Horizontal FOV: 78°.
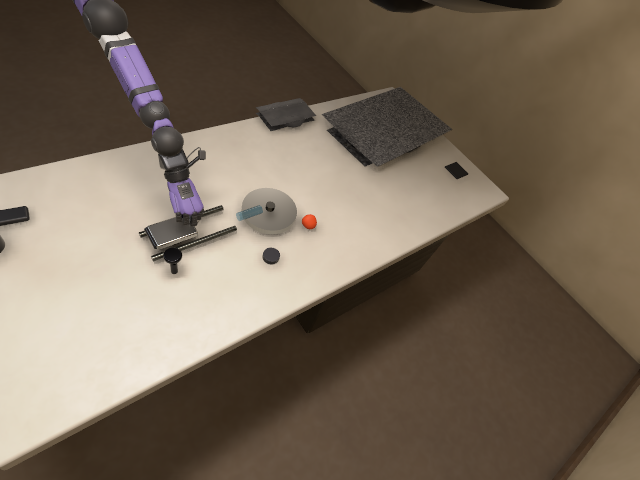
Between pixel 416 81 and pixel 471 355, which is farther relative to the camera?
pixel 416 81

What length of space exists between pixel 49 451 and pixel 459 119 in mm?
2848

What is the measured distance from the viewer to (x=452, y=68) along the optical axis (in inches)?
104.60

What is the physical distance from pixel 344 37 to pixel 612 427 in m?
3.23

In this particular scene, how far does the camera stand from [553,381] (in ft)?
7.04

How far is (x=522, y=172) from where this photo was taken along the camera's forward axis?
8.263ft

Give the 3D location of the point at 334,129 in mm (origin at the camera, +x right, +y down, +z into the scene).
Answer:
(61, -463, 1665)

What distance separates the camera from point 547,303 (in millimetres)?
2461

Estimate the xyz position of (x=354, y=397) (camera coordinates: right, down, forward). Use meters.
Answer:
(0.160, 0.731, 1.842)

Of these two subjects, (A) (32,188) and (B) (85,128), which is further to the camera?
(B) (85,128)

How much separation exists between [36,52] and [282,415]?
2.86 meters

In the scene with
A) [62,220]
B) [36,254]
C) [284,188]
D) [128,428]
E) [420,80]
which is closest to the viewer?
[36,254]

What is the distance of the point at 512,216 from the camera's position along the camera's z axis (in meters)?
2.68

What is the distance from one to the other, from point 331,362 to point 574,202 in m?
1.70

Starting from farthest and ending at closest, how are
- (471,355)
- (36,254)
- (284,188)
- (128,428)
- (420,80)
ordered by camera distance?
(420,80) → (471,355) → (128,428) → (284,188) → (36,254)

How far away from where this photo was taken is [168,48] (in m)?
3.07

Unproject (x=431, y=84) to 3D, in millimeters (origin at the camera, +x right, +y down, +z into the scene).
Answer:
(795, -1109, 2832)

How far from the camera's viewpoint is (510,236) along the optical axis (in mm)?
2738

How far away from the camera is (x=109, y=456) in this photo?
58.92 inches

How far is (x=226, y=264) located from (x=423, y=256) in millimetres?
1202

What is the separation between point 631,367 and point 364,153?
212.0 cm

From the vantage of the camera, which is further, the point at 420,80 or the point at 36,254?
the point at 420,80

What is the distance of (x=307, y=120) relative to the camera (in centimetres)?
165.8
